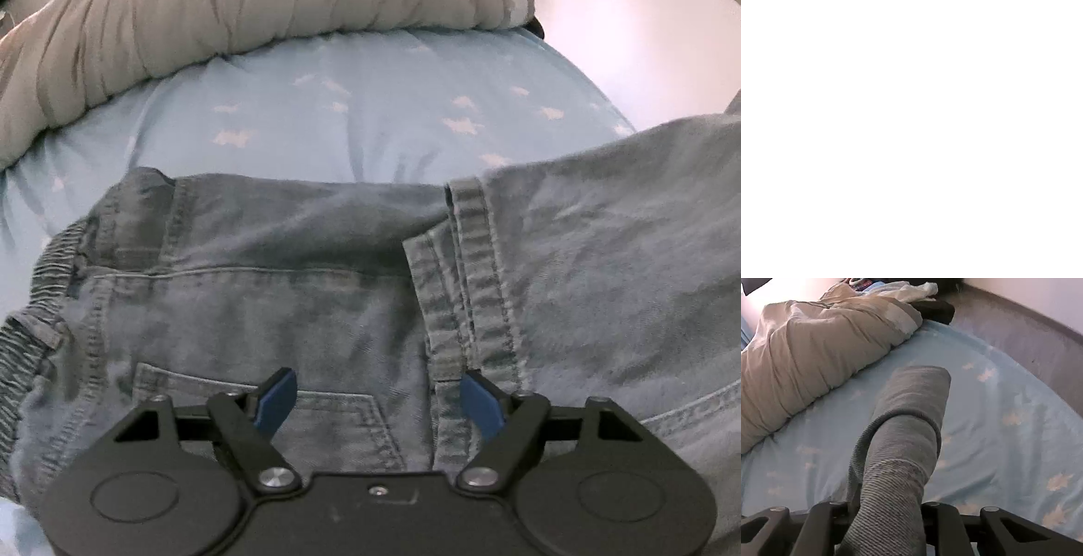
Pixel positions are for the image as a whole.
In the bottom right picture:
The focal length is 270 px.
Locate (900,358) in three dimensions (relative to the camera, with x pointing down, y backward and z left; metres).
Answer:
(-0.147, -0.664, 0.029)

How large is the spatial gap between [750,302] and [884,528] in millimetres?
2641

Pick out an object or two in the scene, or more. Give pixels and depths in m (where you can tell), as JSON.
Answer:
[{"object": "jeans", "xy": [904, 448]}, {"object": "rolled beige duvet", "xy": [770, 390], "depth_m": 0.576}]

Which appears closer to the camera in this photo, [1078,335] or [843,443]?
[843,443]

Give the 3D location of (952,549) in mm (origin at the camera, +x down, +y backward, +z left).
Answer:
(35, -65, -11)

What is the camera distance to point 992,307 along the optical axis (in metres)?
1.736

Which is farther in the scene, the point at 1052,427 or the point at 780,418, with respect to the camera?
the point at 780,418

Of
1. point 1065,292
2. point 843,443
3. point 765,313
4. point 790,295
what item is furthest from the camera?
point 790,295

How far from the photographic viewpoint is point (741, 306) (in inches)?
77.49

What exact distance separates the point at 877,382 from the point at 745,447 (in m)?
0.390

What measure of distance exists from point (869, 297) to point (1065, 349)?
3.587ft

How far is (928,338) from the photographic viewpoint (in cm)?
68.3

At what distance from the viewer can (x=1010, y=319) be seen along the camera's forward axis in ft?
5.161

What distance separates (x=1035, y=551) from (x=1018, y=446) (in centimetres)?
36.0

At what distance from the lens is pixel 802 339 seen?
1.917 feet

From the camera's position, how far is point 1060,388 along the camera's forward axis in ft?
3.570

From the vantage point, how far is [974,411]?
0.472m

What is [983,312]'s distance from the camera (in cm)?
172.7
